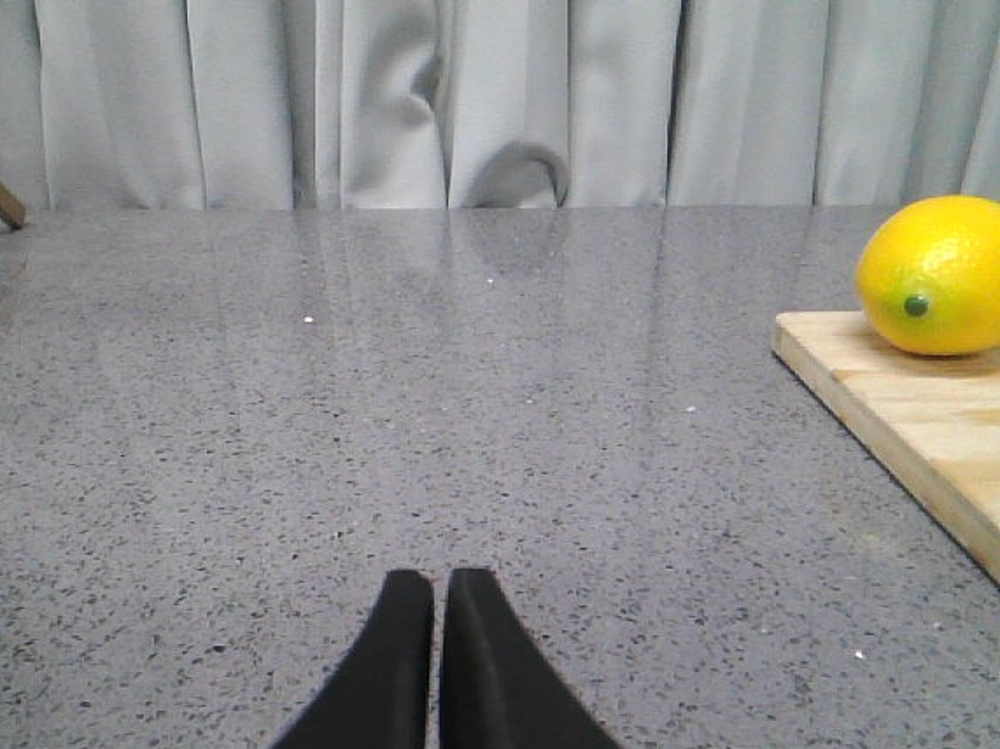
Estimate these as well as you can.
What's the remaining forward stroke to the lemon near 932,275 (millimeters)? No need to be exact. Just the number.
226
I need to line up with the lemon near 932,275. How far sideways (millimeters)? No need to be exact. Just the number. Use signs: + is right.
191
